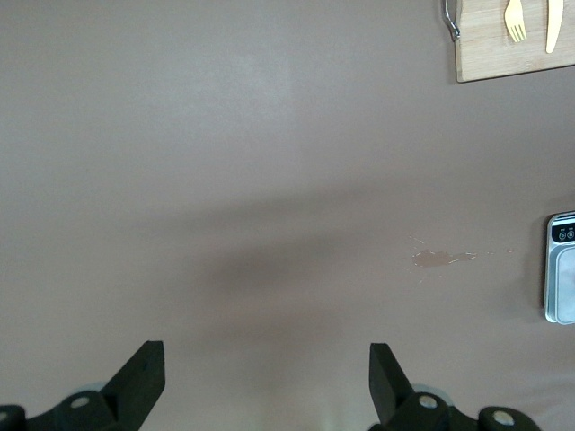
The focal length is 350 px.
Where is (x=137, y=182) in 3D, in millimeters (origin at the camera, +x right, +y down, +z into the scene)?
(-229, -55, 522)

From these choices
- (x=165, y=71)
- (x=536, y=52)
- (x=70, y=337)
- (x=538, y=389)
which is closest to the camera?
(x=165, y=71)

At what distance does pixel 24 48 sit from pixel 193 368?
54.4cm

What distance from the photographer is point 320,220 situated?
56.1 centimetres

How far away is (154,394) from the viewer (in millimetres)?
141

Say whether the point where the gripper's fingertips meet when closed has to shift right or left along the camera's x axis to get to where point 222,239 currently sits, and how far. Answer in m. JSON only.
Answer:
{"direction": "left", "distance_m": 0.098}

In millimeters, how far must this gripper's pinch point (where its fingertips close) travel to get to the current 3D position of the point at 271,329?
455

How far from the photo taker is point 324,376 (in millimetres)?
632

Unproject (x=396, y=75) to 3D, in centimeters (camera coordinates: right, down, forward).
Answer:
(15.9, -21.5, 51.8)

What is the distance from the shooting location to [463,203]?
0.576 meters

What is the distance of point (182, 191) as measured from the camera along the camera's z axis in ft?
1.742

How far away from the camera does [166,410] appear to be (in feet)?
2.035

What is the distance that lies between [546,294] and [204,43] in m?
0.701

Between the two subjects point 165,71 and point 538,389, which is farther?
point 538,389

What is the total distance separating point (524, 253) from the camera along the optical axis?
0.608 m

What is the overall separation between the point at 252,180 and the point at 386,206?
21.9 cm

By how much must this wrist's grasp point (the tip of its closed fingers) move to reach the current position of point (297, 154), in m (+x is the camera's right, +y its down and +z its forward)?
(0.022, -0.161, 0.369)

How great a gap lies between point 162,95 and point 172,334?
0.383 meters

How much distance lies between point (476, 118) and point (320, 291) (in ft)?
1.225

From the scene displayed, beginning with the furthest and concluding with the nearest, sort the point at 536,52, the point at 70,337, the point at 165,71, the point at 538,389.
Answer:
the point at 538,389
the point at 70,337
the point at 536,52
the point at 165,71

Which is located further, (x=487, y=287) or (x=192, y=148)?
(x=487, y=287)

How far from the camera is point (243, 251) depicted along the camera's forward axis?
0.562 meters

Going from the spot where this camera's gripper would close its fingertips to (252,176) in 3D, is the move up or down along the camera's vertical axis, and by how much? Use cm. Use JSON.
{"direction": "up", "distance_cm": 12.8}

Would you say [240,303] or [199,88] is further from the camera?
[240,303]

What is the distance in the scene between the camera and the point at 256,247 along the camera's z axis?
1.844ft

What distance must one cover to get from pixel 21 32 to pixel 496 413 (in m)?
0.632

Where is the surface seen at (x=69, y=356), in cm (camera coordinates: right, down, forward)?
(-37.0, 23.1, 57.9)
